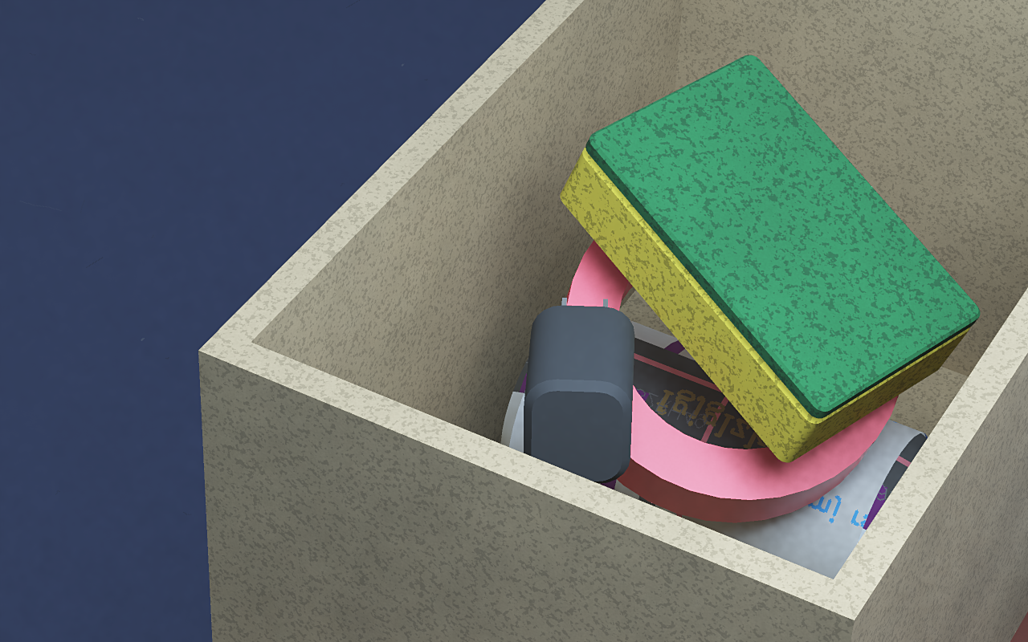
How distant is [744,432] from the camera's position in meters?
0.931

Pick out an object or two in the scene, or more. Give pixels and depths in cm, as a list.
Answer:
- plug [581, 390]: 82.9 cm

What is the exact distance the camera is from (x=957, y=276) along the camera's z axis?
103.3 centimetres

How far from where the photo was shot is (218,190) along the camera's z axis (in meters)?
2.258

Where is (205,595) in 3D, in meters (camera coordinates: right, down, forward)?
(-0.207, 0.184, 1.926)

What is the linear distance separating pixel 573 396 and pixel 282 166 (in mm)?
1475

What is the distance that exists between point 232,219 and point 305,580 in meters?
1.410

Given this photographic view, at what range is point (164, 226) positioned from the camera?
2.221 meters

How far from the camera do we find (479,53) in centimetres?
241.1

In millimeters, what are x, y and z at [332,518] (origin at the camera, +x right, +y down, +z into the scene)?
(-51, 56, 815)

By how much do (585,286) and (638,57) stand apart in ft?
0.424

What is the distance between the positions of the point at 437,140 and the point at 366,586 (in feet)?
0.470

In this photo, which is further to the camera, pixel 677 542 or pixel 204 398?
pixel 204 398

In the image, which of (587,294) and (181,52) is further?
(181,52)

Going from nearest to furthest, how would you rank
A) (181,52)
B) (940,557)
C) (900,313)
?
(940,557) < (900,313) < (181,52)

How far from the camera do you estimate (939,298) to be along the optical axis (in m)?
0.875

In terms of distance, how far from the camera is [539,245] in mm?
981

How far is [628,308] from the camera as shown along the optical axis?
1.080 m
